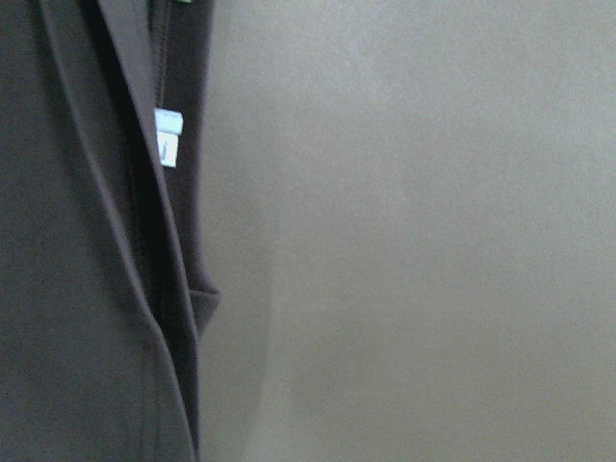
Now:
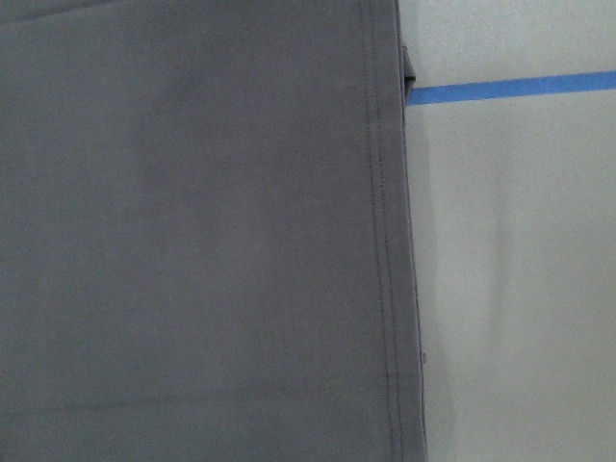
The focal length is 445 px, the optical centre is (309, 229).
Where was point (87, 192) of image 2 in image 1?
out of view
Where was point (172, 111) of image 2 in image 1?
out of view
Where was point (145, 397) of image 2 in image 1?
out of view
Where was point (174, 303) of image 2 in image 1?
out of view
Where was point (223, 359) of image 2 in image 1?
out of view
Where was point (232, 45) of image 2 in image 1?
out of view
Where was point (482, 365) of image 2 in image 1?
[305, 315]
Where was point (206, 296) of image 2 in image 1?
out of view
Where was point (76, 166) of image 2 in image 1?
out of view
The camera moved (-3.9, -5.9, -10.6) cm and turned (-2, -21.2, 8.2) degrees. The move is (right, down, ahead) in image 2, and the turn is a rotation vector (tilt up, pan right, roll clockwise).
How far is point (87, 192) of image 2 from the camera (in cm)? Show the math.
Same point in image 1: out of view, so can't triangulate
Estimated depth ≈ 30.7 cm
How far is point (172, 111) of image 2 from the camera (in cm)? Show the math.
Same point in image 1: out of view, so can't triangulate
Estimated depth ≈ 29.3 cm
